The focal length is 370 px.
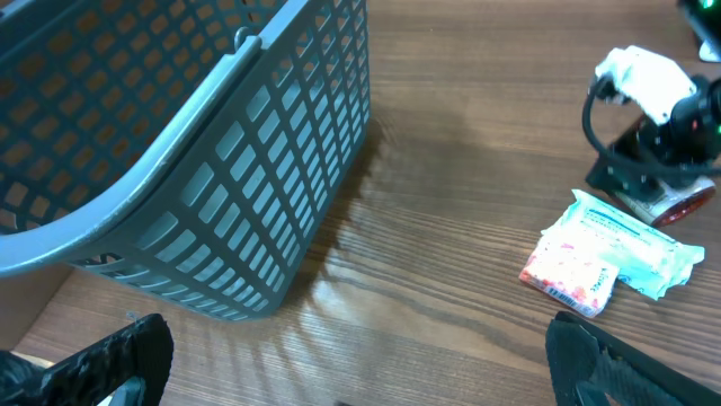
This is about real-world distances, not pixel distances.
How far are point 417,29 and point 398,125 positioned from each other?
0.832 feet

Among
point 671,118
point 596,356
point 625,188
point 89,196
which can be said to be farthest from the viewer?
point 89,196

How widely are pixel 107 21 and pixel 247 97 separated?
0.302 meters

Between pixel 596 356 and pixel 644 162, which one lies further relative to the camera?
pixel 644 162

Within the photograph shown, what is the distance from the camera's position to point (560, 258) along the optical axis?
1.217ft

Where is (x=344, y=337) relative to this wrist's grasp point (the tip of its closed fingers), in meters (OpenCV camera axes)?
(-0.018, 0.110, 0.297)

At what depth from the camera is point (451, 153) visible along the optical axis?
0.506 metres

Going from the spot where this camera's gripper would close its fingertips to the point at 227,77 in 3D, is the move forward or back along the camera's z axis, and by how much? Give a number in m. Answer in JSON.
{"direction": "forward", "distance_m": 0.103}

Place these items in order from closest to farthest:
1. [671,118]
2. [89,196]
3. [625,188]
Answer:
[671,118], [625,188], [89,196]

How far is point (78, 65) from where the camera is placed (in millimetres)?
382

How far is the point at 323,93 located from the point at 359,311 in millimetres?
234

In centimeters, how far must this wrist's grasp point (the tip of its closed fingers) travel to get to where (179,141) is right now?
13.6

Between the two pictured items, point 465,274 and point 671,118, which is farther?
point 465,274

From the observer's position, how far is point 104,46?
402 millimetres

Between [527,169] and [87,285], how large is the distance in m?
0.606

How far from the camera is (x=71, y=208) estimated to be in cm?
39.2

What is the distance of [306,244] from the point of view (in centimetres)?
42.6

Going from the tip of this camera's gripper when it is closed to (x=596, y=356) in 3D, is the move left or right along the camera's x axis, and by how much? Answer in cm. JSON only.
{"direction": "right", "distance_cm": 5.0}

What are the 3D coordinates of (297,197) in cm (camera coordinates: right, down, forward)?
(-6.3, -0.6, 35.9)

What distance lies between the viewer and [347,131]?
43.8cm

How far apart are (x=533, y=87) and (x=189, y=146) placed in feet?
1.722

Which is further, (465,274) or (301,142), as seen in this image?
(465,274)

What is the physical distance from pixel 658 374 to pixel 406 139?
0.485m

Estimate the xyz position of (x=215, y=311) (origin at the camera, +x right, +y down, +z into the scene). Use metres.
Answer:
(-0.135, 0.099, 0.335)

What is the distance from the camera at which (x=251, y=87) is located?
228 mm

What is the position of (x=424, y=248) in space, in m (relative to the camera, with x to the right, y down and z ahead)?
(0.074, 0.053, 0.434)

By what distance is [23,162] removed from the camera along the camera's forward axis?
1.146 feet
